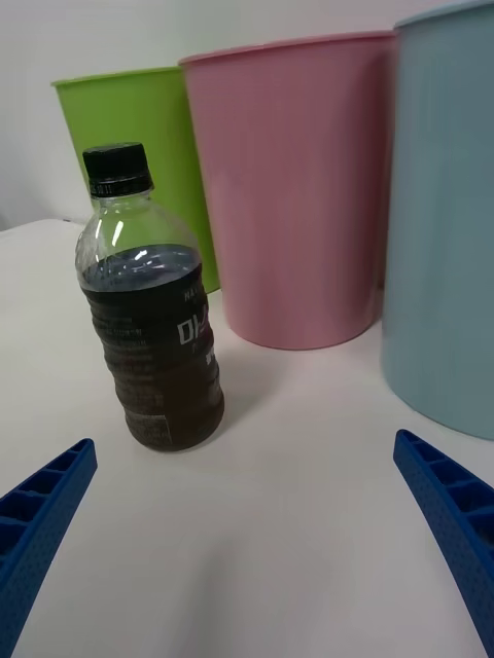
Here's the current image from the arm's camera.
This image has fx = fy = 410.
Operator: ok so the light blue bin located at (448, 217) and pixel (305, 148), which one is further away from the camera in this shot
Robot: Pixel (305, 148)
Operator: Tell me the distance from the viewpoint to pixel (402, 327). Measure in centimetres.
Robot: Roughly 26.4 centimetres
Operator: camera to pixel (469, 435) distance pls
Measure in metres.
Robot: Roughly 0.251 metres
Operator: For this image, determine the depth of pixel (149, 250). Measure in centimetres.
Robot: Roughly 20.2 centimetres
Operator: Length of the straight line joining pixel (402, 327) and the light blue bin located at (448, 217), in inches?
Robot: Roughly 3.2 inches
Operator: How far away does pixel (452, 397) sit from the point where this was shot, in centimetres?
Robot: Roughly 24.7 centimetres
